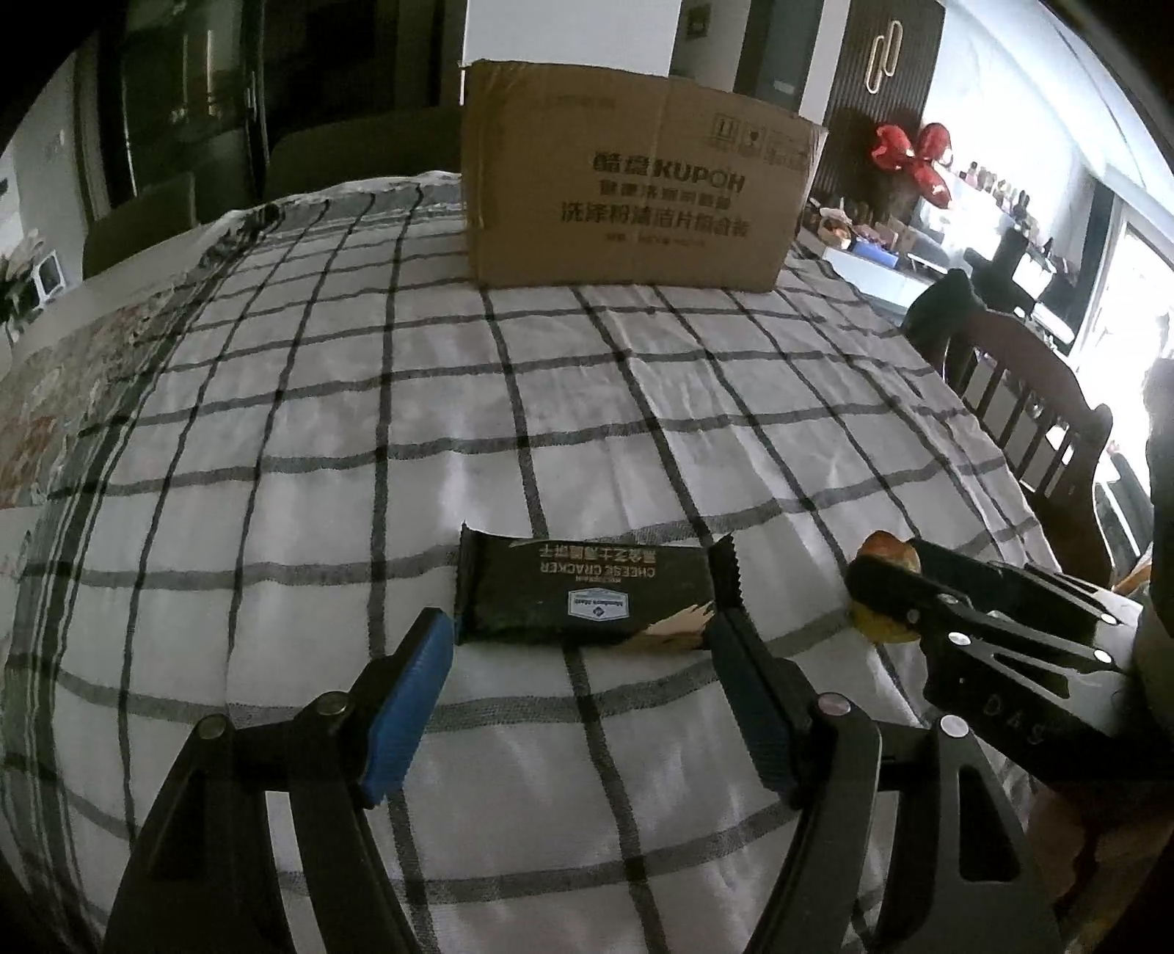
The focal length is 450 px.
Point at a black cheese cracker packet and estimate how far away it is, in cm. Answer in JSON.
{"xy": [519, 591], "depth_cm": 13.4}
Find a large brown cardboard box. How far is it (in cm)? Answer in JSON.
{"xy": [596, 173], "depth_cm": 20.9}
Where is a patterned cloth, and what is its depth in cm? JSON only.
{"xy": [258, 508], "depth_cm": 14.7}
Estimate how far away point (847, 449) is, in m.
0.206
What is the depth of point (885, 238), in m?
1.739
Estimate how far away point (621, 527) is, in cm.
16.1
